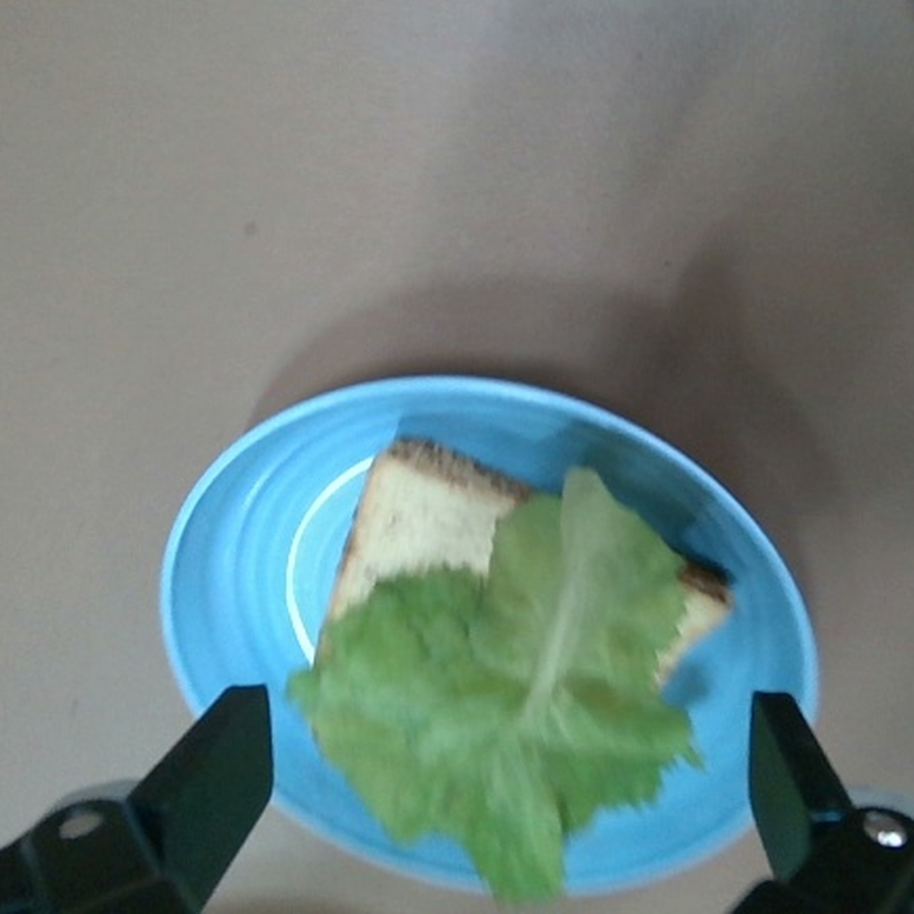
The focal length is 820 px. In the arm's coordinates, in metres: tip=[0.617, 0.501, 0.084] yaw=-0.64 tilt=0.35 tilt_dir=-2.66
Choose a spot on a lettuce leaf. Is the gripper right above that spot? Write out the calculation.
Lettuce leaf: pixel (523, 704)
Spot straight below the gripper: (541, 623)
Gap right in the image: about -0.004 m
Gap up in the image: about -0.017 m
Image right, in the arm's axes = (cos(yaw), sin(yaw)) = (cos(-0.64), sin(-0.64)) = (0.802, -0.597)
Image up, in the arm's axes = (-sin(yaw), cos(yaw)) = (0.597, 0.802)
Move = gap right * image right + gap up * image up = -0.004 * (0.802, -0.597) + (-0.017) * (0.597, 0.802) = (-0.013, -0.011) m
Target = tip + move = (0.617, 0.501) + (-0.013, -0.011) = (0.604, 0.490) m
Length of the move = sqrt((-0.013)^2 + (-0.011)^2) = 0.017 m
Lined up (within 0.02 m)? 0.017 < 0.02, so yes
